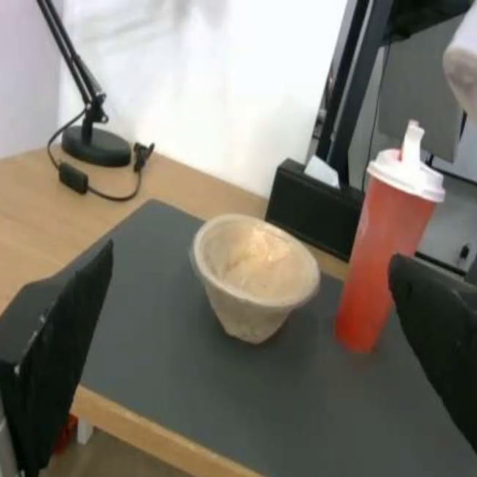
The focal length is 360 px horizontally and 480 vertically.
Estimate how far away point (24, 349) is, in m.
0.080
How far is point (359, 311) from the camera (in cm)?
45.2
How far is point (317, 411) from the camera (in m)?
0.364
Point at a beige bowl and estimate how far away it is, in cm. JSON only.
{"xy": [255, 280], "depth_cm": 48.4}
